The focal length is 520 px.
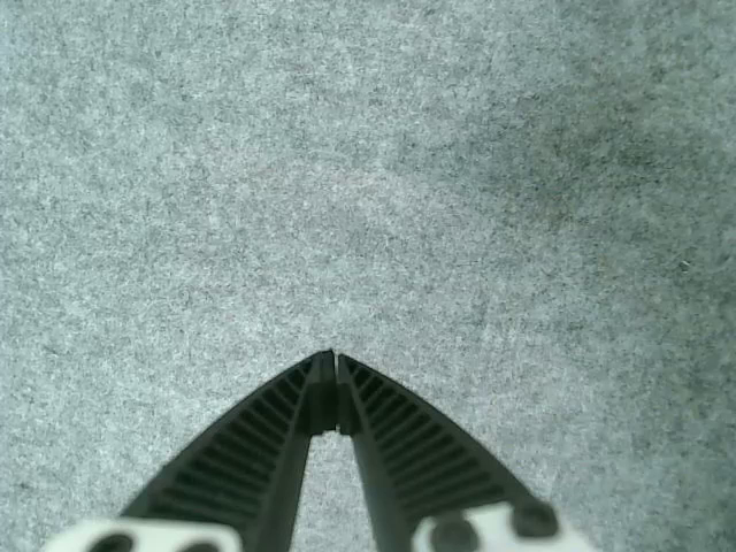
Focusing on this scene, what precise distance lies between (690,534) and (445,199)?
201 millimetres

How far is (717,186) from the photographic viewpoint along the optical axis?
0.759 ft

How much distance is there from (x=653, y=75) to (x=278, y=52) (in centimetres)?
17.0

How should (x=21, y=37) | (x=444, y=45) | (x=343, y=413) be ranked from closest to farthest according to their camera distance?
(x=343, y=413), (x=444, y=45), (x=21, y=37)

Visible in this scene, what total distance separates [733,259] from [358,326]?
174mm

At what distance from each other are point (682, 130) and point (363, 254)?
153 mm

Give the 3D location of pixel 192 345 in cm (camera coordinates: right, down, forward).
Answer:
(-9.0, 3.5, 26.9)

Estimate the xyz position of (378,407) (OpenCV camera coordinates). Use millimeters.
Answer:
(3, 28, 110)

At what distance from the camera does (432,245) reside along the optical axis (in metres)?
0.248

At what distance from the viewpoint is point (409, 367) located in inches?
10.10

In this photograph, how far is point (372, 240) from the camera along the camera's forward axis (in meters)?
0.252

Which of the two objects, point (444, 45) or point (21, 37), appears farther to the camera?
point (21, 37)

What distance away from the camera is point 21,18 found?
26.0 cm

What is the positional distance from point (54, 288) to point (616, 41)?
29.9 centimetres

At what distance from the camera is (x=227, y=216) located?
259mm

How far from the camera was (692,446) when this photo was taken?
0.807 feet

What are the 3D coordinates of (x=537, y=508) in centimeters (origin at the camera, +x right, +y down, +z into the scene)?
(2.5, 3.4, 7.7)

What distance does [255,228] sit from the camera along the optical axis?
0.258 m

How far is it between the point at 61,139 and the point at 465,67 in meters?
0.203

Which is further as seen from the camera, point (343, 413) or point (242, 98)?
point (242, 98)

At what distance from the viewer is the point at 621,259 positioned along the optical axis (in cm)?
23.9

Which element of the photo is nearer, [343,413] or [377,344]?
[343,413]

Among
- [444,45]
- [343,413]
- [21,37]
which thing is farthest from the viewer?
[21,37]
